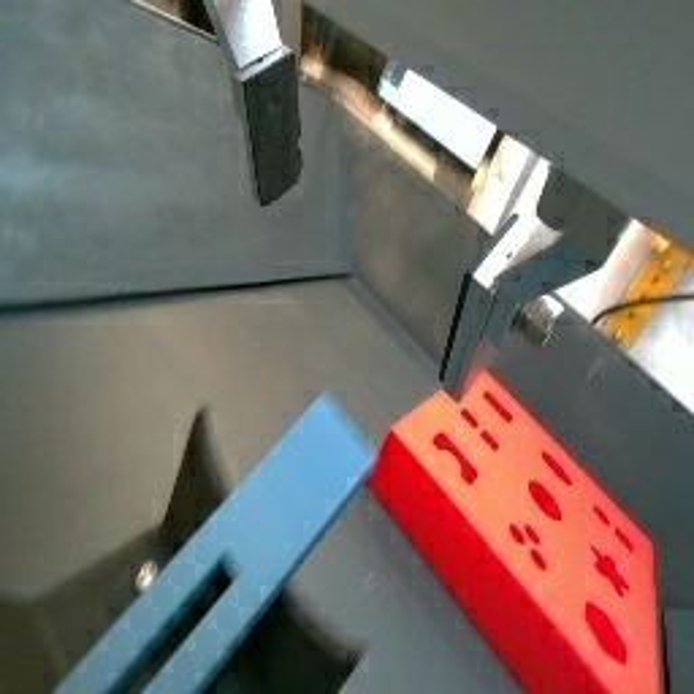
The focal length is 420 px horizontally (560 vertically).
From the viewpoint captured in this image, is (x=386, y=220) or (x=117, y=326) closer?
(x=117, y=326)

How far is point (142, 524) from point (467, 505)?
9.12 inches

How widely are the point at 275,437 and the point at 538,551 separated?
0.730ft

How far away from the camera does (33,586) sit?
0.20 meters

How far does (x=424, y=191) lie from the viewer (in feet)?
1.98

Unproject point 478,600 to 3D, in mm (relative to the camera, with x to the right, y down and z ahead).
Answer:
(107, 145, 321)

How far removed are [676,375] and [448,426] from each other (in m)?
0.37

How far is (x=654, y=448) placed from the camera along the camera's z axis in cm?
47.5

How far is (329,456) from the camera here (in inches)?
8.32

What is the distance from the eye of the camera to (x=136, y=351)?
13.22 inches

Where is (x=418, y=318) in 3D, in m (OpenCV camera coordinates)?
(0.114, -0.031, 0.605)

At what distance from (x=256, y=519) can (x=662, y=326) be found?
0.59 m

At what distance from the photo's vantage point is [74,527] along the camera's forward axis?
0.23 meters

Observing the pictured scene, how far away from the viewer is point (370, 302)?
0.62m

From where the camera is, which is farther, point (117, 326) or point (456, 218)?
point (456, 218)

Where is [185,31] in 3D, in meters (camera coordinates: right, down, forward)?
(-0.160, -0.247, 0.437)

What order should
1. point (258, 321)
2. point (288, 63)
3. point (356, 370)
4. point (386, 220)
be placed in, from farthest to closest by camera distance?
point (386, 220), point (356, 370), point (258, 321), point (288, 63)

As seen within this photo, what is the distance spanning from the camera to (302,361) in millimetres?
440

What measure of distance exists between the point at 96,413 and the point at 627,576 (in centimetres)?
45.0

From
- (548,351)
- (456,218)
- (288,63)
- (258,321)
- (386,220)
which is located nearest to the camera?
(288,63)

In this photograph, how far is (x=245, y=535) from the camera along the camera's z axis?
195 mm

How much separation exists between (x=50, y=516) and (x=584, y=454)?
1.749 feet

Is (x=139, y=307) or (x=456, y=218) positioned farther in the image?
(x=456, y=218)
